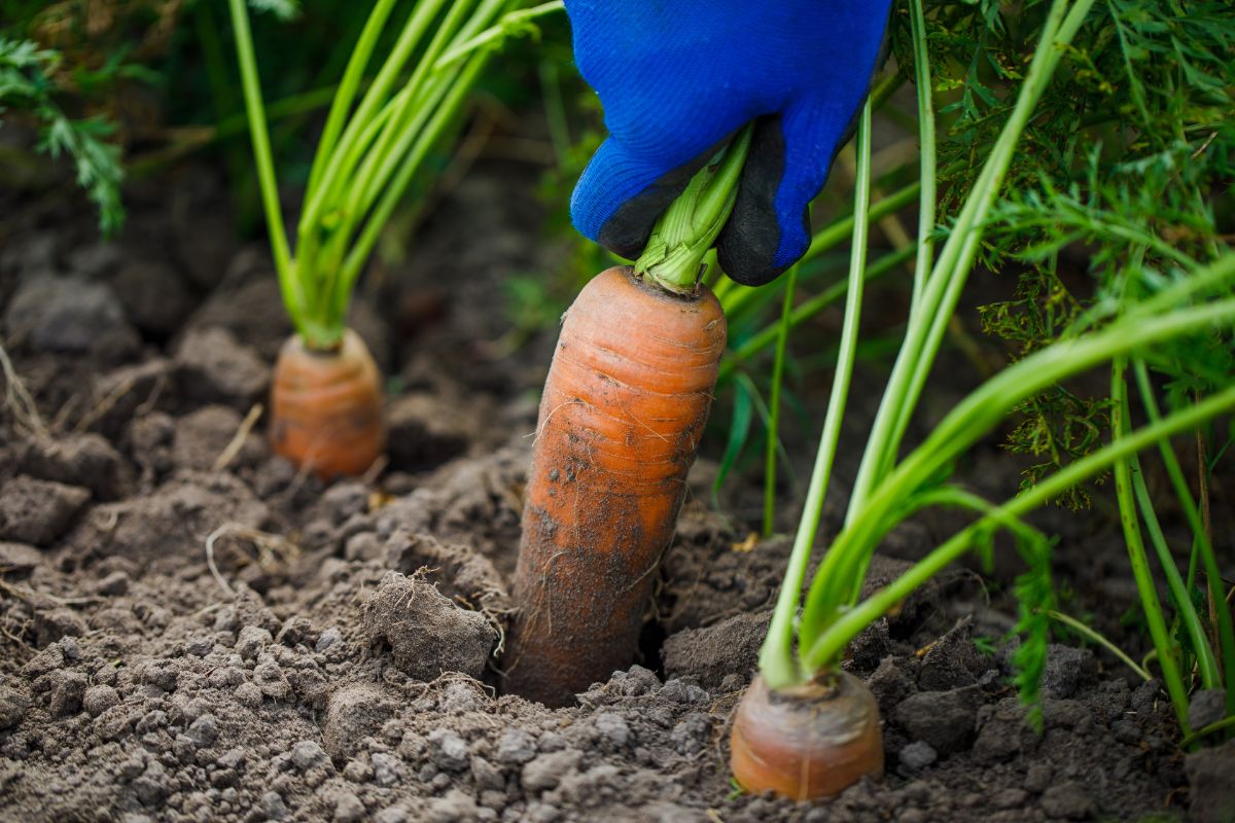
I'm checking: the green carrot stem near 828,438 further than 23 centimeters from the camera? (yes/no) Yes.
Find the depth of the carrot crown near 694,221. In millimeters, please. 452 millimeters or so.
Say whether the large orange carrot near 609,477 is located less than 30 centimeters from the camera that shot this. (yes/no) No.
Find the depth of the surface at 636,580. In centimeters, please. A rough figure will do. Maybe 48 centimeters.
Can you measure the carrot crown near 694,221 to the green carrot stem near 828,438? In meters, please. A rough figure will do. 0.08 meters or so.
